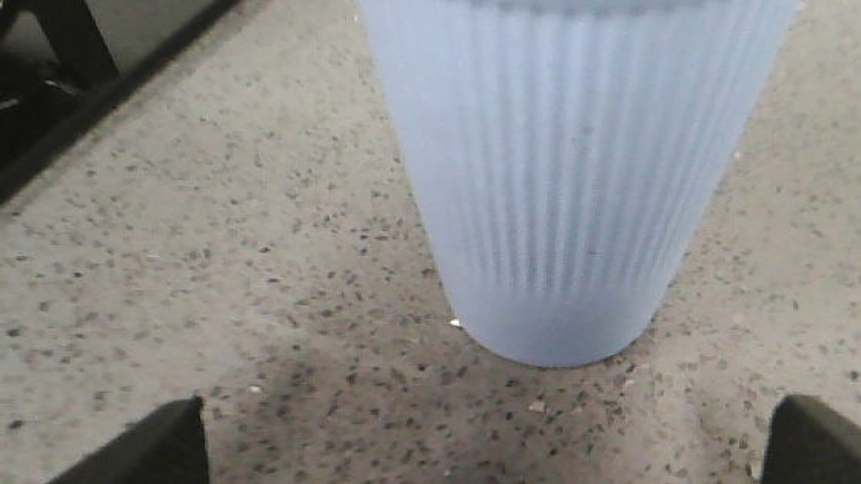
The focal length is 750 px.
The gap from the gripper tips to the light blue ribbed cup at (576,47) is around 2.4 inches.
